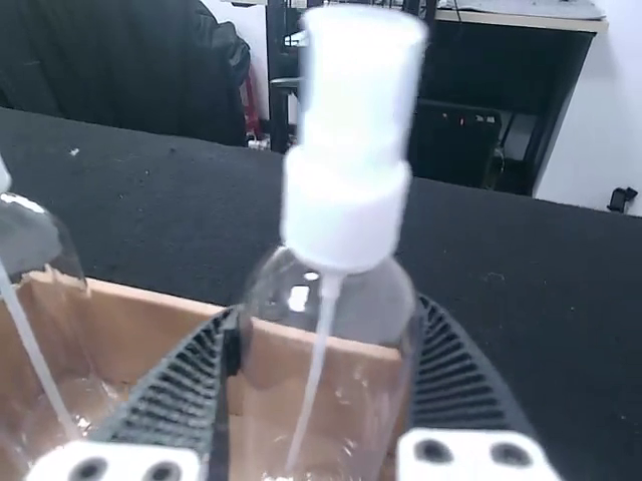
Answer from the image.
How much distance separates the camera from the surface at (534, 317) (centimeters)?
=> About 22.4 cm.
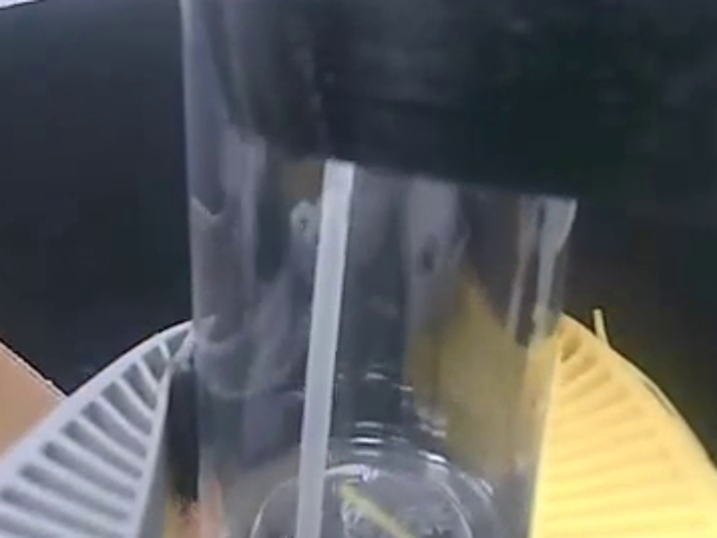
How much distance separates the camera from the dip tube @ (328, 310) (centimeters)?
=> About 10.0 cm.
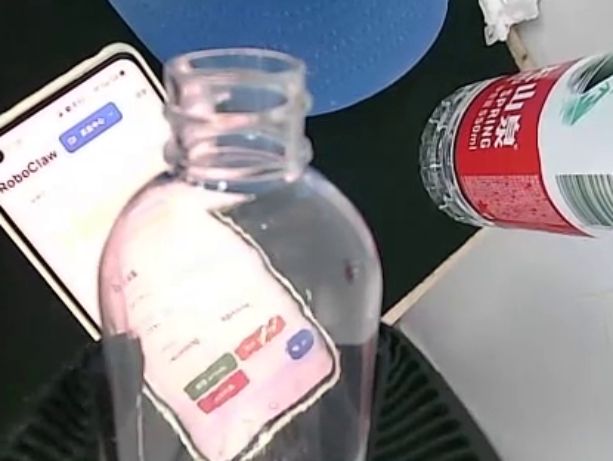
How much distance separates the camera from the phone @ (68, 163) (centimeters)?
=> About 23.9 cm.
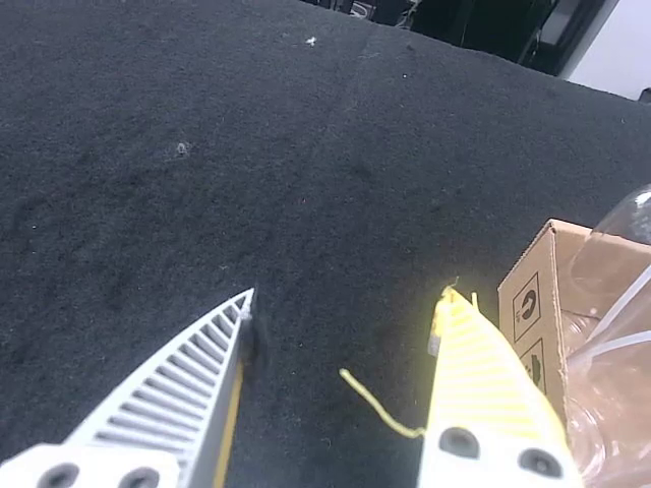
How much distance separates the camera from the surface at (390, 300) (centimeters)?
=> About 22.3 cm.
